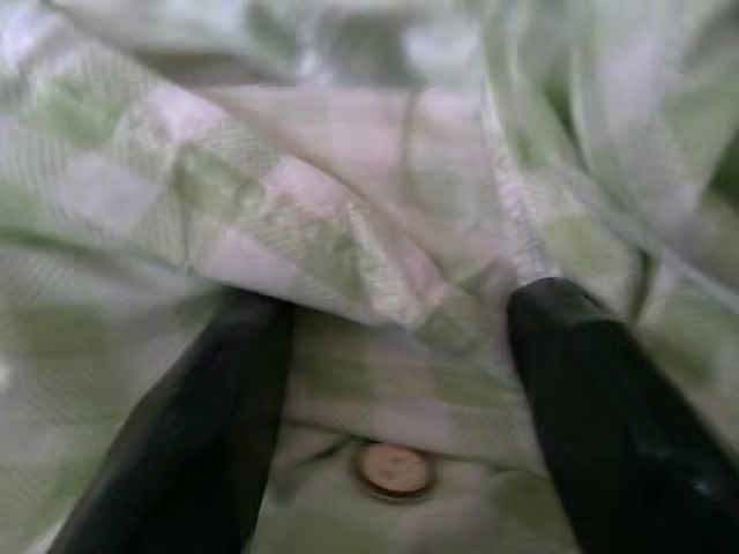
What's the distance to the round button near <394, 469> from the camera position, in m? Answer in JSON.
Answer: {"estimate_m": 0.087}
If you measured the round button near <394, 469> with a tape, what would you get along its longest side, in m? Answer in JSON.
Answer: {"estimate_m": 0.015}
